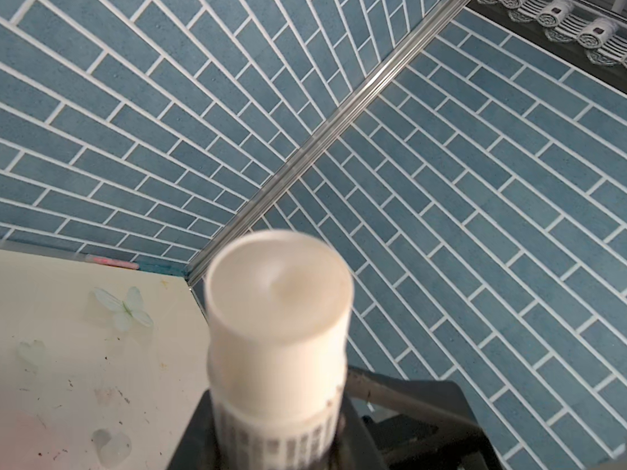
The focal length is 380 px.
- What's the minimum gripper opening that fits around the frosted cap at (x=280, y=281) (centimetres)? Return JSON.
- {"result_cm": 2.4}
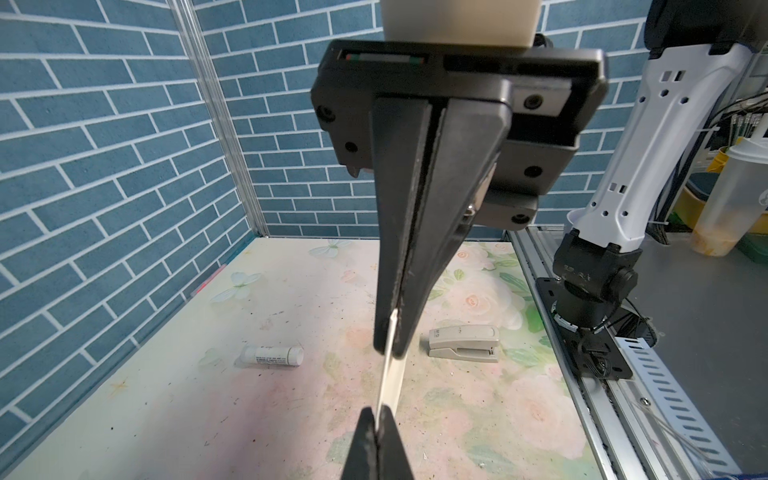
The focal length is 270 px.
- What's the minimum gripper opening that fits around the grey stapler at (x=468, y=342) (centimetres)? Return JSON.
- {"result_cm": 5.1}
